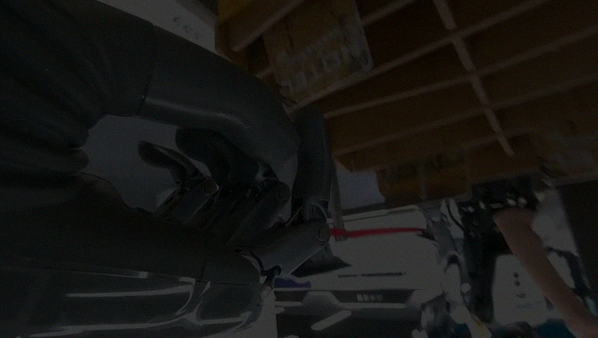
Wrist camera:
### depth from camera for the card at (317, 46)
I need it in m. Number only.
0.146

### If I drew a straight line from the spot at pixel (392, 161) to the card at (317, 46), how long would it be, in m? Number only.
0.109

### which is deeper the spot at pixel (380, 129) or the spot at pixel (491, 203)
spot at pixel (491, 203)

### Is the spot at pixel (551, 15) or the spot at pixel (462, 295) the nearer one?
spot at pixel (551, 15)

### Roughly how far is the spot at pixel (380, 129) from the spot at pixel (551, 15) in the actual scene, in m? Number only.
0.099

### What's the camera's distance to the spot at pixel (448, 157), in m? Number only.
0.196

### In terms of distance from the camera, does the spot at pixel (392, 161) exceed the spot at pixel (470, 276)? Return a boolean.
false

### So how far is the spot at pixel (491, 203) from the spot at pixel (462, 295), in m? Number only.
0.565

